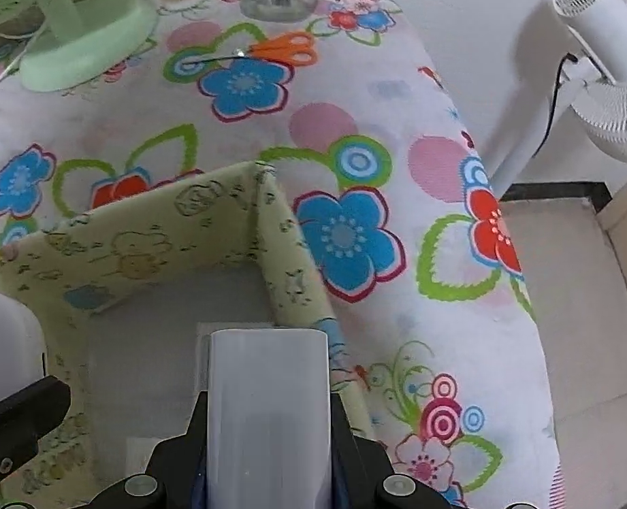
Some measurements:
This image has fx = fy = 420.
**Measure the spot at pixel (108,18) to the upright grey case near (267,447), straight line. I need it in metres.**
0.479 m

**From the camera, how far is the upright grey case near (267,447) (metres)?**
0.079 m

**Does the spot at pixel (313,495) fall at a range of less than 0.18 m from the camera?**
yep

